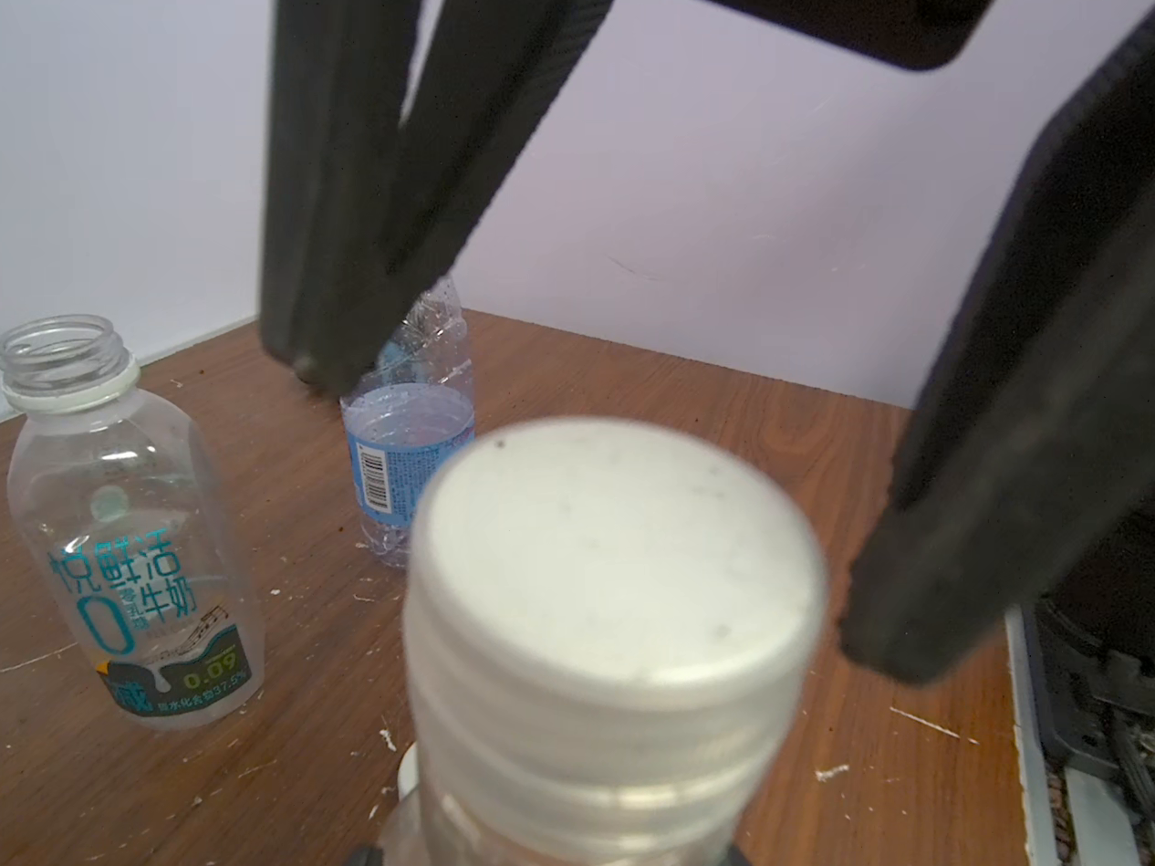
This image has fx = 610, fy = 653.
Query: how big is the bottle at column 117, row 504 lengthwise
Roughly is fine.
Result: approx. 163mm
